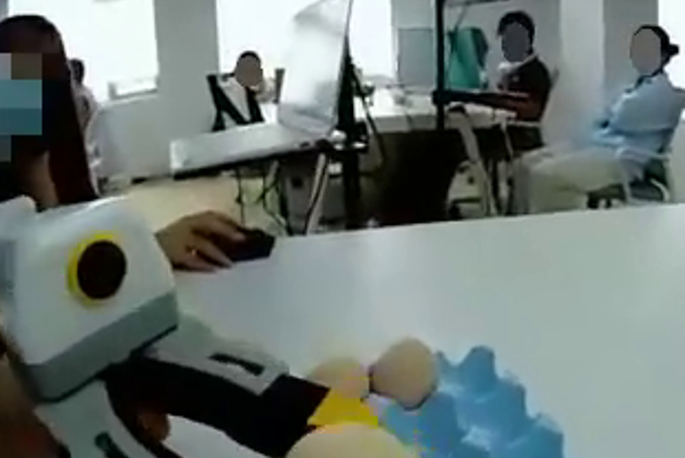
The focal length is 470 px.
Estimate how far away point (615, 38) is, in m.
3.280
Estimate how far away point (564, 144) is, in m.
1.971
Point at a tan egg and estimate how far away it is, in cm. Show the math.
Position in the image: (403, 372)
Endpoints: (385, 395), (430, 349)
Size in pixels = sqrt((430 - 385)**2 + (395 - 349)**2) = 64 px
True size ~ 4.2 cm
Depth = focal length * true size / size in pixels = 470 * 4.2 / 64 = 30.8 cm
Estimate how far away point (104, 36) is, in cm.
374.4
